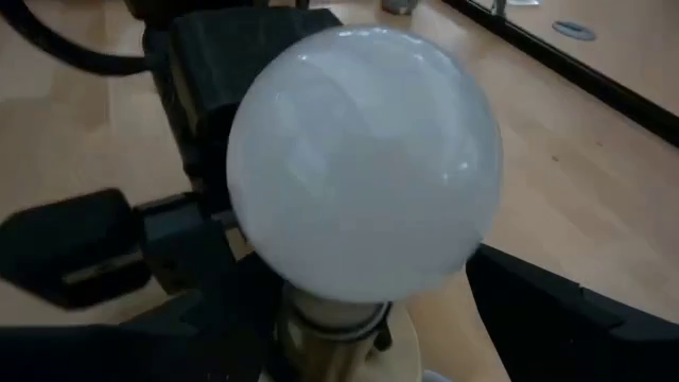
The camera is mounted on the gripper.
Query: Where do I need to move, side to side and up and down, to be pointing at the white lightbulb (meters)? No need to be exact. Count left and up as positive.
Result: +0.01, +0.04
